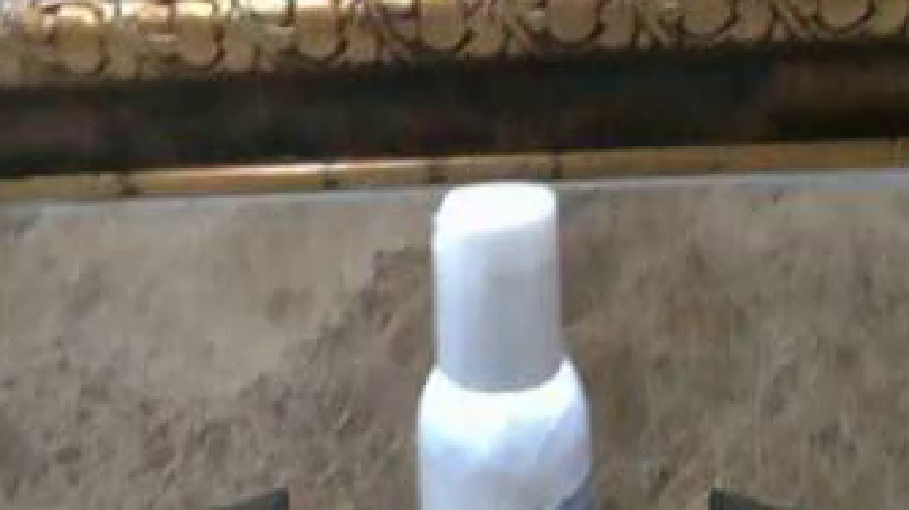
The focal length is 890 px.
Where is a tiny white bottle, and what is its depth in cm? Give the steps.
Position in the image: (500, 400)
Opposite edges: (419, 397), (584, 397)
Size in pixels = 584 - 419 = 165 px
Actual size ~ 3.5 cm
Depth = focal length * actual size / size in pixels = 890 * 3.5 / 165 = 18.9 cm
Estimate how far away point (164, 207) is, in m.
0.30
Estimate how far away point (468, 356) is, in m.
0.18
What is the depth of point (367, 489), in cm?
30.7
